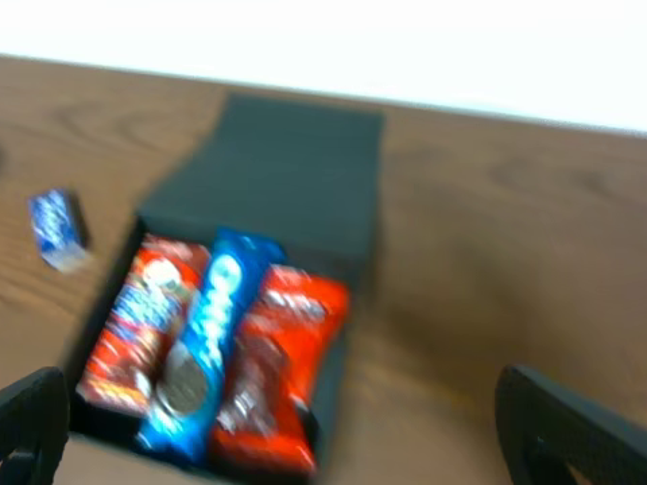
How wide should I open the fingers to get around the blue cookie packet at (58, 236)?
A. 21 mm B. 88 mm C. 43 mm

C.

Distance from the blue Oreo pack at (185, 404) to the blue cookie packet at (58, 236)?
A. 235 mm B. 333 mm

A.

What's the depth to the blue Oreo pack at (185, 404)?
A. 296 mm B. 171 mm

A.

